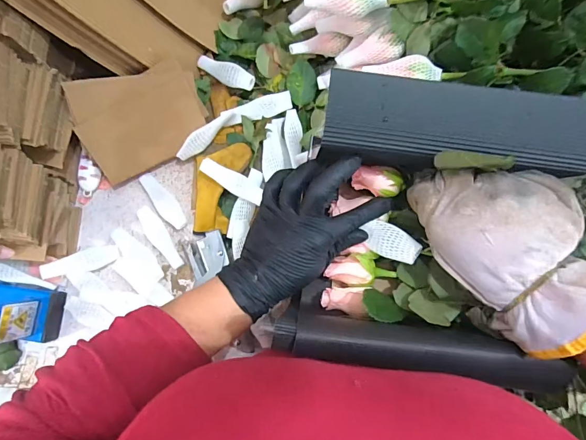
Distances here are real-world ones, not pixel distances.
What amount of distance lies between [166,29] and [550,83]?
419mm

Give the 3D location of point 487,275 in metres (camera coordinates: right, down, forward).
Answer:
(0.147, 0.042, 0.291)

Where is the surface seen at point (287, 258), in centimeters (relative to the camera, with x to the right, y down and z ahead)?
(-0.6, 3.4, 33.9)

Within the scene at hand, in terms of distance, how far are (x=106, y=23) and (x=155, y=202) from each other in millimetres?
203

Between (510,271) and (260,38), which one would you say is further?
(260,38)

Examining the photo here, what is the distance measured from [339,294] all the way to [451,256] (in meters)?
0.105

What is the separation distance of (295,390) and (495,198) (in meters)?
0.202

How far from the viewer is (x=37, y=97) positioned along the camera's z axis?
1.295 feet

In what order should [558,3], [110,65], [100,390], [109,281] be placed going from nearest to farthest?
[100,390] → [558,3] → [110,65] → [109,281]

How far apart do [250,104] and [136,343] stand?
307mm

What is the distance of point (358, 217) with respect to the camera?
34.7cm

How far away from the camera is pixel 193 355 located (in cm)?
29.7

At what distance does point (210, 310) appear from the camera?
31.8cm

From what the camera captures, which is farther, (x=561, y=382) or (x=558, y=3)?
(x=558, y=3)

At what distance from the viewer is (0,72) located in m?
0.354

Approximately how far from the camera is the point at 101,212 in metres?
0.501

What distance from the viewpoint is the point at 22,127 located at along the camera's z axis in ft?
1.248

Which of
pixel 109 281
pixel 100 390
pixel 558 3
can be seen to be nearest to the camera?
pixel 100 390

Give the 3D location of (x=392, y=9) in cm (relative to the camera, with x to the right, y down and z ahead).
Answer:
(10.0, -21.1, 39.6)

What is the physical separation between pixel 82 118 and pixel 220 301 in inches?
10.93

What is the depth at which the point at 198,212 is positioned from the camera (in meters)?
0.476

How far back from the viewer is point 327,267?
371mm

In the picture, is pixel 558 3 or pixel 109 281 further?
pixel 109 281
